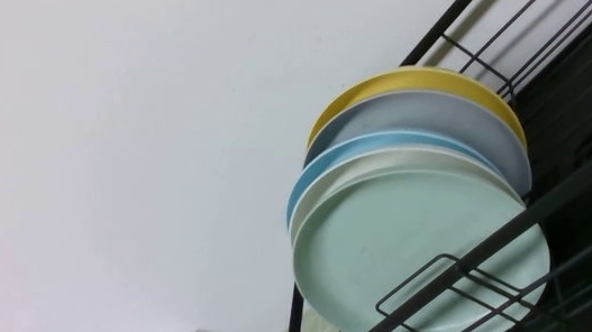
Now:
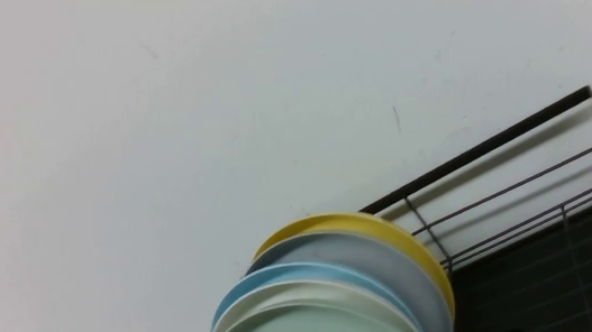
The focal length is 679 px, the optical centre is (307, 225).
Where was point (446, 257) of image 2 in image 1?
[505, 81]
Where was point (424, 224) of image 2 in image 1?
[471, 56]
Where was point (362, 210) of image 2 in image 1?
[402, 64]
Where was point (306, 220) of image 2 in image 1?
[347, 93]
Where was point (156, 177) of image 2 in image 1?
[191, 104]
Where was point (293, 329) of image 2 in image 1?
[362, 206]
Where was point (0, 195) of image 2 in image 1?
[61, 171]
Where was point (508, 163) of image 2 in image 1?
out of view
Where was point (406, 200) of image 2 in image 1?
[444, 36]
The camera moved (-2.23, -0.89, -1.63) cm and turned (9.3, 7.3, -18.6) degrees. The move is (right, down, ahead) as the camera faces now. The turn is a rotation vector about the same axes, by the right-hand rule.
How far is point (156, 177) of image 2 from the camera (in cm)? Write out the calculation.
Match in image 1: (191, 104)
Lens distortion: small
Without the rotation = (191, 104) rotated by (-9.3, -7.3, 18.6) degrees = (132, 167)
Disparity in x = 132 - 156 = -24 px
Pixels from centre = 132 - 307 = -175 px
Depth = (focal length * move right - pixels from centre * move ahead) / disparity = (679 * (-2.23) - (-175) * (-1.63)) / (-24) = (-1514.17 - 285.25) / (-24) = -1799.42 / (-24) = 75.0 cm
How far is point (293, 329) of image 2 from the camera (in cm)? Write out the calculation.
Match in image 1: (362, 206)
Lens distortion: small
Without the rotation = (362, 206) rotated by (-9.3, -7.3, 18.6) degrees = (262, 320)
Disparity in x = 262 - 293 = -31 px
Pixels from centre = 262 - 307 = -45 px
Depth = (focal length * move right - pixels from centre * move ahead) / disparity = (679 * (-2.23) - (-45) * (-1.63)) / (-31) = (-1514.17 - 73.35) / (-31) = -1587.52 / (-31) = 51.2 cm
